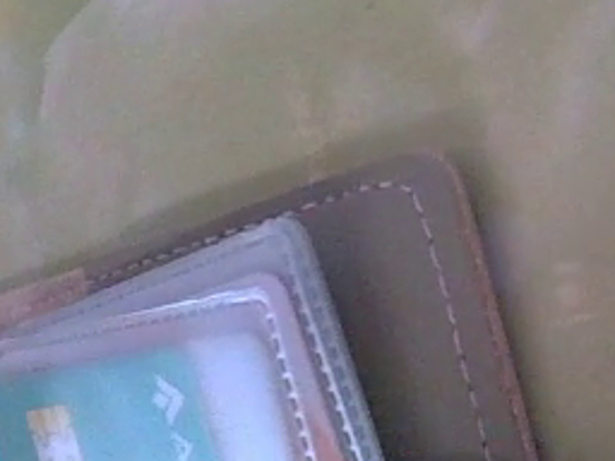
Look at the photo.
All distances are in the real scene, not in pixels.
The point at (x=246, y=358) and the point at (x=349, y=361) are 1.1 centimeters apart.
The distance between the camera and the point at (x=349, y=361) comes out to 9.6 centimeters.
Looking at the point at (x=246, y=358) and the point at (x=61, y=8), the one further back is the point at (x=61, y=8).
